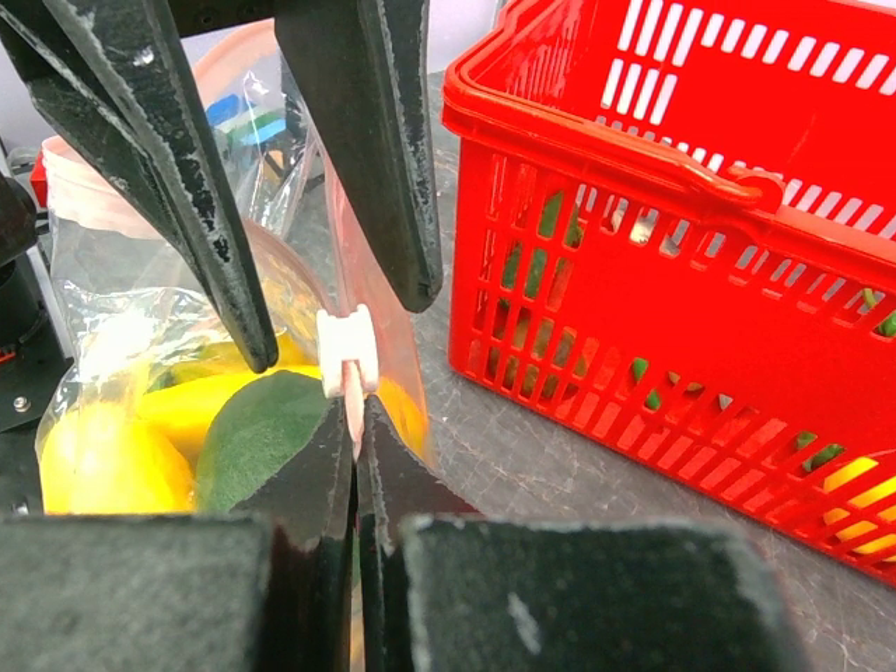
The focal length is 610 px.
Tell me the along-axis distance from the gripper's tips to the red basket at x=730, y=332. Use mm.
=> 114
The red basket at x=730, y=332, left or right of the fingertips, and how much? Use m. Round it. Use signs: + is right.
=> +0.19
